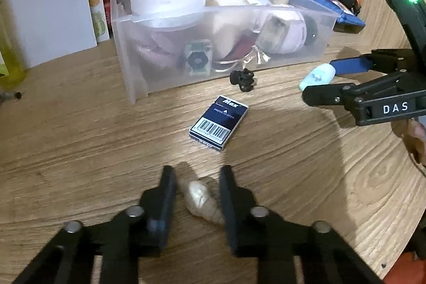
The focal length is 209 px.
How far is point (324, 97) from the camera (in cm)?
15.3
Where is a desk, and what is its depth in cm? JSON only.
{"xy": [96, 144], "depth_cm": 14.5}
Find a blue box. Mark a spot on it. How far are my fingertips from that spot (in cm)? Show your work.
Where the fingertips would meet: at (197, 173), depth ≈ 13.1 cm
Blue box: at (219, 123), depth ≈ 15.4 cm
Forward = object depth - fingertip depth = 15.4 - 13.1 = 2.3 cm
Right of the fingertips ≈ 1.6 cm
Down from the fingertips ≈ -3.2 cm
Total distance = √(forward² + right² + down²) = √(2.3² + 1.6² + (-3.2)²) = 4.3 cm
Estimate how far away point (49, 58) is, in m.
0.237
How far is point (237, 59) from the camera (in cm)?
19.4
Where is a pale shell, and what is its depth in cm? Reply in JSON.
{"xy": [202, 200], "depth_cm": 10.9}
